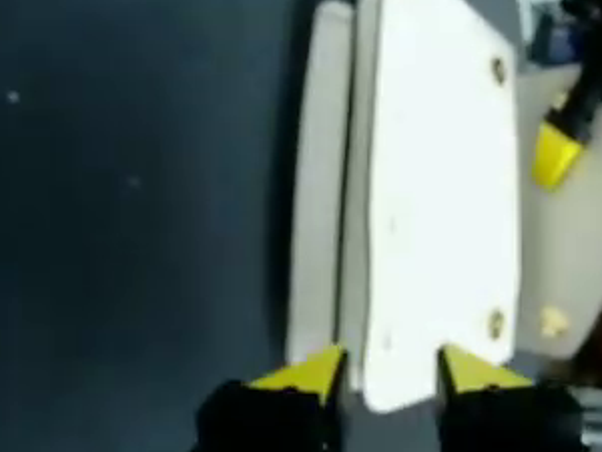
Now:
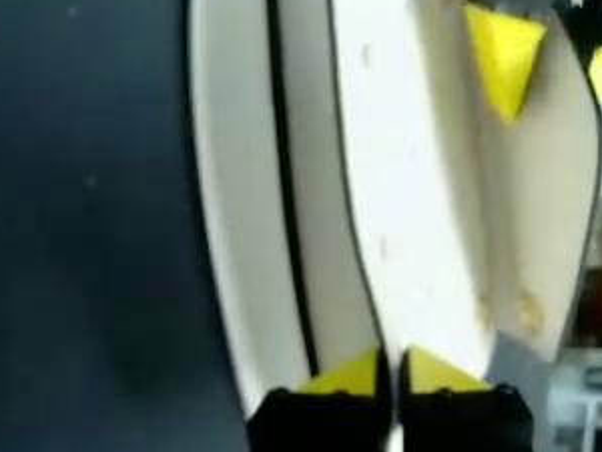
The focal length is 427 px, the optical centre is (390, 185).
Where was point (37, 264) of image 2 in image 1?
[170, 224]
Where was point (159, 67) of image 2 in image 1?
[255, 109]
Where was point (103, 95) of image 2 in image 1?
[220, 124]
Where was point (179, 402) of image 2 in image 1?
[242, 330]
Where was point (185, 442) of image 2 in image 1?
[240, 360]
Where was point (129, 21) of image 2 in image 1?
[237, 76]
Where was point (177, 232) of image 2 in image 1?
[257, 217]
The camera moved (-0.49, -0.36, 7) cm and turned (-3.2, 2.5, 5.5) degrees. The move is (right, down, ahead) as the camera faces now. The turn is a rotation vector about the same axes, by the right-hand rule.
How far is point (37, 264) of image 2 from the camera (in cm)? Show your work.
Match in image 1: (170, 224)
Lens distortion: too large to triangulate
Depth ≈ 7.5 cm
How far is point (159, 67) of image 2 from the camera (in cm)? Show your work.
Match in image 1: (255, 109)
Lens distortion: too large to triangulate
Depth ≈ 10.9 cm
